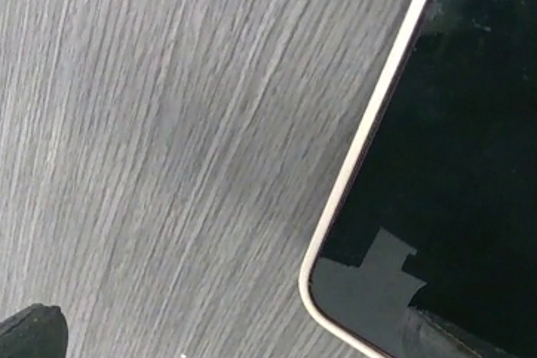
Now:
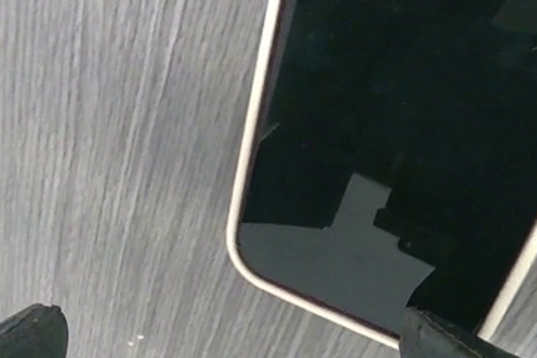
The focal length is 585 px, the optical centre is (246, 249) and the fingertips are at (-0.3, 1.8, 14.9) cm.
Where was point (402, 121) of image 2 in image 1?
[511, 187]
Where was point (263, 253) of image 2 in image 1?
[334, 294]
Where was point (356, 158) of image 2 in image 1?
[456, 217]
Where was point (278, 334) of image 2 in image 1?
out of view
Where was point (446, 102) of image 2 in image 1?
out of view
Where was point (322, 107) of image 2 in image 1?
[428, 161]
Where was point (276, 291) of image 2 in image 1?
[339, 333]
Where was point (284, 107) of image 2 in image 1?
[386, 155]
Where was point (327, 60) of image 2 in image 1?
[441, 114]
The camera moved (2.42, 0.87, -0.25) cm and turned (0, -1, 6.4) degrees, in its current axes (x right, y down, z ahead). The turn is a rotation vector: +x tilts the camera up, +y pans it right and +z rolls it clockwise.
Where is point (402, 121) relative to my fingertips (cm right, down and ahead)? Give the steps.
Same point in image 1: (511, 187)
Lens distortion: small
Without the rotation = (511, 187) rotated by (0, 1, -6.4) degrees = (515, 157)
Parallax in x = 515 - 402 = 113 px
Pixels from centre = 515 - 246 = 269 px
Depth = (focal length × move right - pixels from centre × move ahead) / parallax = (585 × 2.42 - 269 × (-0.25)) / 113 = (1415.7 - (-67.25)) / 113 = 1482.95 / 113 = 13.1 cm
Right of the camera = (x - centre x) × depth / focal length = (402 - 246) × 13.1 / 585 = 3.5 cm
Down from the camera = (y - centre y) × depth / focal length = (121 - 249) × 13.1 / 585 = -2.9 cm
Offset = (right, down, depth) - fingertips = (3.5, -2.9, 13.1) - (-0.3, 1.8, 14.9) = (3.8, -4.7, -1.8) cm
Between the fingers? no
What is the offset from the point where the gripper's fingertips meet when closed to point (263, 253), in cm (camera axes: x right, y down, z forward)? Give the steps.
Same point in image 1: (334, 294)
Lens distortion: small
Without the rotation = (334, 294) rotated by (0, 1, -6.4) degrees = (349, 283)
Parallax in x = 349 - 263 = 86 px
Pixels from centre = 349 - 246 = 103 px
Depth = (focal length × move right - pixels from centre × move ahead) / parallax = (585 × 2.42 - 103 × (-0.25)) / 86 = (1415.7 - (-25.75)) / 86 = 1441.45 / 86 = 16.8 cm
Right of the camera = (x - centre x) × depth / focal length = (263 - 246) × 16.8 / 585 = 0.5 cm
Down from the camera = (y - centre y) × depth / focal length = (253 - 249) × 16.8 / 585 = 0.1 cm
Offset = (right, down, depth) - fingertips = (0.5, 0.1, 16.8) - (-0.3, 1.8, 14.9) = (0.8, -1.7, 1.9) cm
Between the fingers? no
